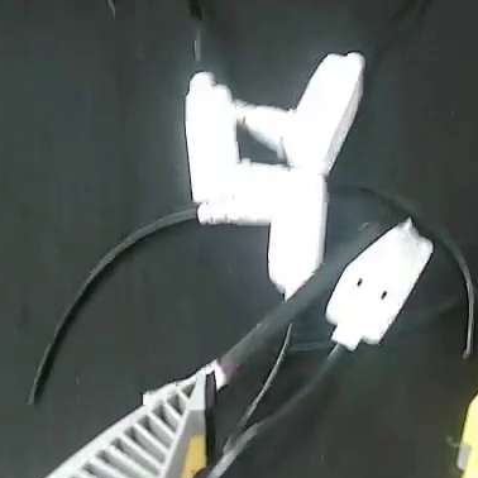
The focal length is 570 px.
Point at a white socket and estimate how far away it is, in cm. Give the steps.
Pixel: (378, 285)
Edges: (342, 344), (411, 221)
Size in pixels = √((411 − 342)² + (344 − 221)²) = 141 px
Physical size ≈ 6.3 cm
Depth = focal length × physical size / size in pixels = 570 × 6.3 / 141 = 25.5 cm
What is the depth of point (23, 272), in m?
0.287
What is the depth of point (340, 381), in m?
0.267
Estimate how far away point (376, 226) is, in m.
0.263
